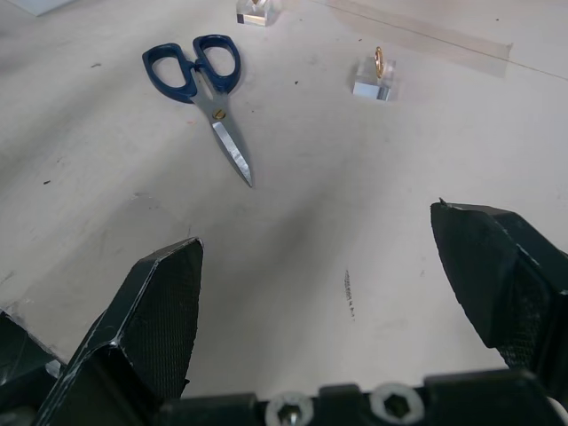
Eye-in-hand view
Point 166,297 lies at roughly 3 in from the camera.
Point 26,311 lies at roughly 7 in from the camera.
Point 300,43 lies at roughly 12 in from the camera.
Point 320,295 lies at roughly 7 in from the camera.
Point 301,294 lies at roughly 7 in from the camera.
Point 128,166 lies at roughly 9 in from the camera.
